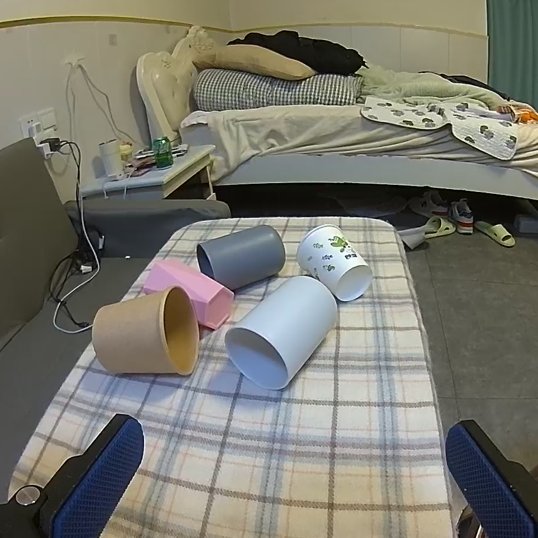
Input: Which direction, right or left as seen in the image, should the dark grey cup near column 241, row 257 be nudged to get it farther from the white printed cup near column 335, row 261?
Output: Left
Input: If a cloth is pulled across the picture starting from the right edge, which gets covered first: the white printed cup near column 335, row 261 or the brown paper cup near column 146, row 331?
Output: The white printed cup
